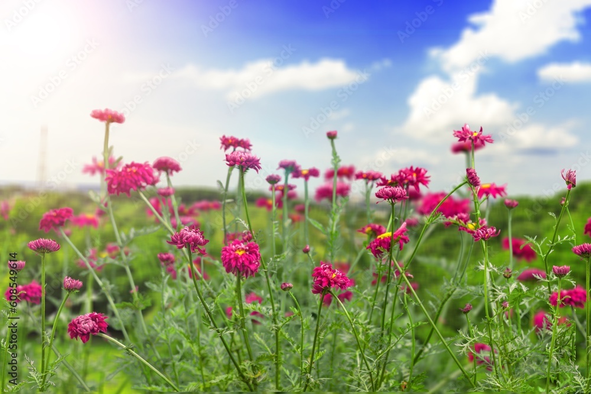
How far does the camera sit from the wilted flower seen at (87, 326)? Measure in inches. 30.0 inches
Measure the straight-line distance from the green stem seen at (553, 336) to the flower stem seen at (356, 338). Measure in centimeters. 23.0 centimeters
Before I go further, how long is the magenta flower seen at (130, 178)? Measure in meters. 0.067 meters
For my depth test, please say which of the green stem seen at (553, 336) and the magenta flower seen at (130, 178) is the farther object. The magenta flower
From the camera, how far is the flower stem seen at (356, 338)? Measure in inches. 30.9 inches
